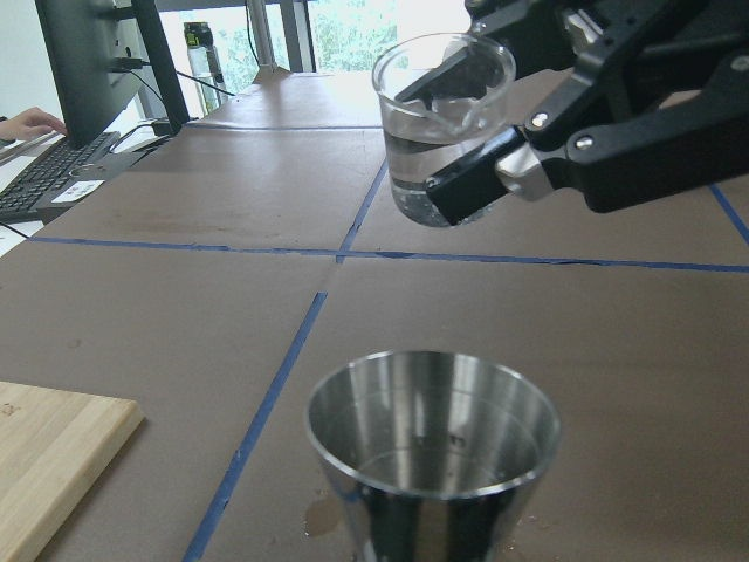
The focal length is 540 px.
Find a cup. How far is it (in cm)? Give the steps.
Pixel: (440, 84)
Edge pixels: (412, 219), (451, 34)
Span in the image = sqrt((451 - 412)**2 + (219 - 34)**2) = 189 px
Physical span ~ 6.4 cm
Distance from the camera = focal length * physical span / span in the image = 540 * 6.4 / 189 = 18.3 cm
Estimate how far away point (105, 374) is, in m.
0.442
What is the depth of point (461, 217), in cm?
18.5
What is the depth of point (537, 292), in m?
0.487
